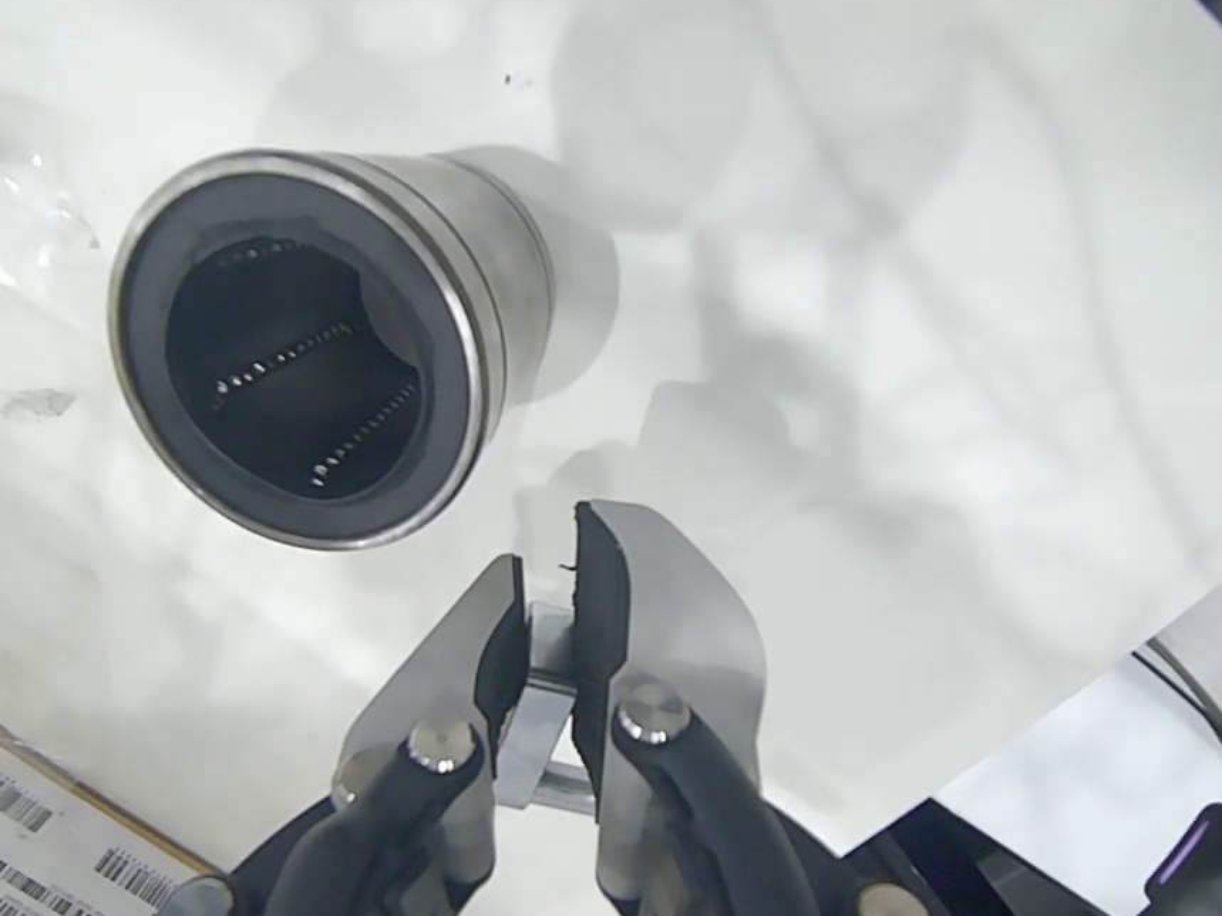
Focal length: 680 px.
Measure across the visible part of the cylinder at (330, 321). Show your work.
True span: about 5.0 cm
Opposite edges: (323, 548), (336, 156)
Span in the image = sqrt((336 - 323)^2 + (548 - 156)^2) = 392 px
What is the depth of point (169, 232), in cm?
8.1
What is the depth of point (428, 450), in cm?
8.9
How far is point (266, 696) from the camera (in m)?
0.215
